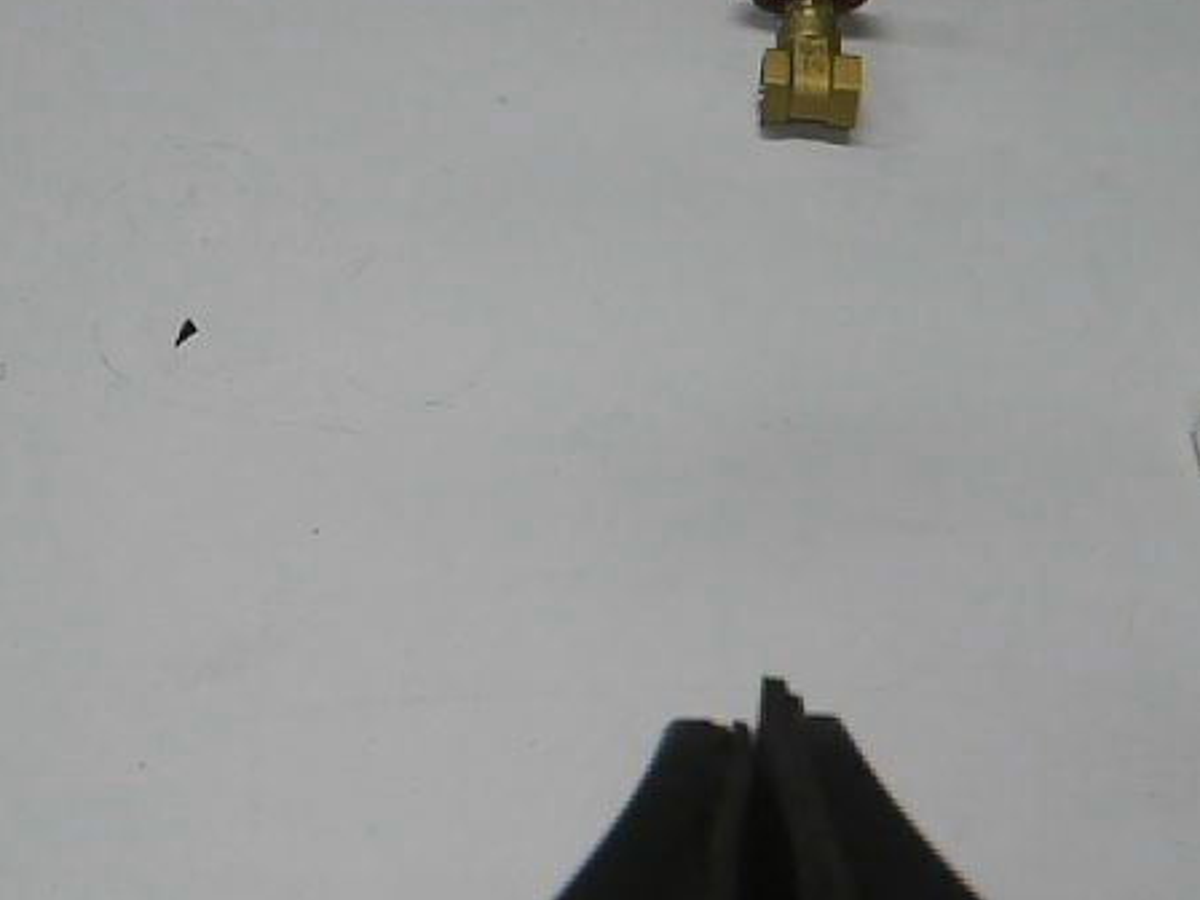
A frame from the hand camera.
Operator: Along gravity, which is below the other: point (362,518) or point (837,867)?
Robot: point (362,518)
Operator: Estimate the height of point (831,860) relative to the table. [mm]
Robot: 222
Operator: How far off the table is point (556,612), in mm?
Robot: 0
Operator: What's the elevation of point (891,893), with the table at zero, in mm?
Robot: 226
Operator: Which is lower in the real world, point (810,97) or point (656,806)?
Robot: point (810,97)
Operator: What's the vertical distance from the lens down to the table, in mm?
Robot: 312
